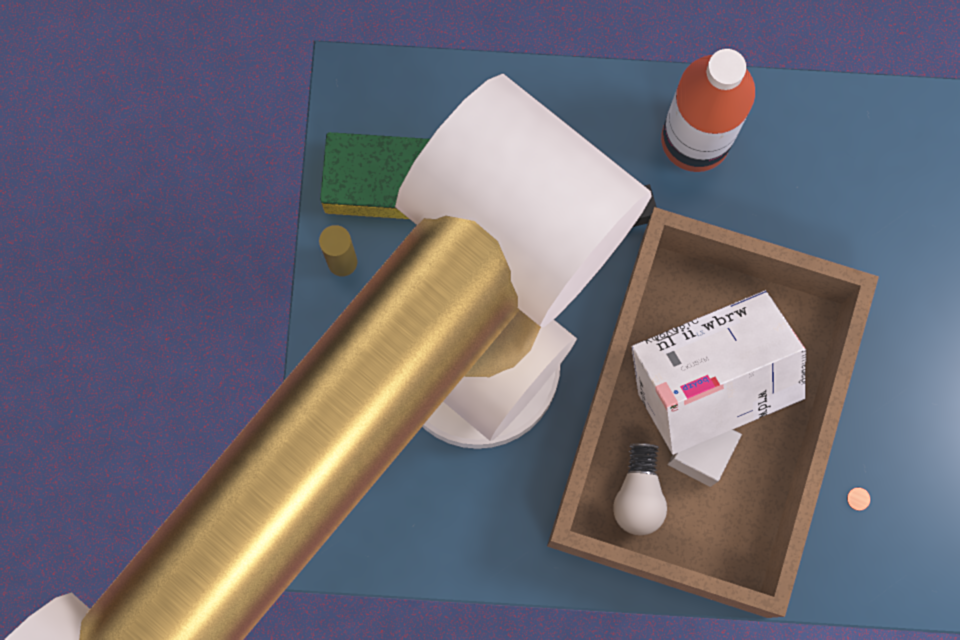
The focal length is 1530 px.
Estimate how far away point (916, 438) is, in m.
1.355
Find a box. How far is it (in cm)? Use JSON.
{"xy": [720, 371], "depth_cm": 124.1}
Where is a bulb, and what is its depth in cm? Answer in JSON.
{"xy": [641, 493], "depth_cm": 129.8}
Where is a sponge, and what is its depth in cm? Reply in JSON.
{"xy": [366, 173], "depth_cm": 136.3}
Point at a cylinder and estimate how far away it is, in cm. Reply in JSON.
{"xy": [338, 250], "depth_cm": 131.1}
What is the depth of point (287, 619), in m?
2.239
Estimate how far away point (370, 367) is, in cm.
91.6
